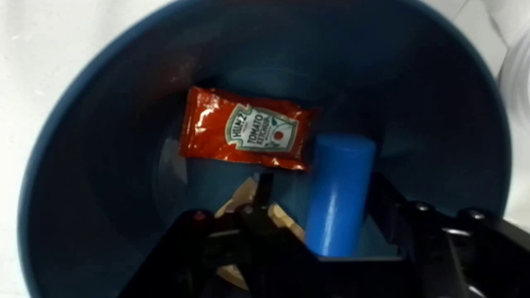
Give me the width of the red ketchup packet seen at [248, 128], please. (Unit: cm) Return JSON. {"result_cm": 3.3}
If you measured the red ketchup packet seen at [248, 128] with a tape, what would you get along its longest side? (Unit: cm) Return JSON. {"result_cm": 6.0}
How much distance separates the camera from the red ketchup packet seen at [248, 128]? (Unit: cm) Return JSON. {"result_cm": 14.3}
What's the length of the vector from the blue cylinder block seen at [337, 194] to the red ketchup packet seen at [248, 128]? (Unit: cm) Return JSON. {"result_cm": 5.4}
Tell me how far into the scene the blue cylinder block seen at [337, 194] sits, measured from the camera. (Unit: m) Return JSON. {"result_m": 0.149}
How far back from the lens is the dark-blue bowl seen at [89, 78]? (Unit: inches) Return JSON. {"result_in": 3.0}
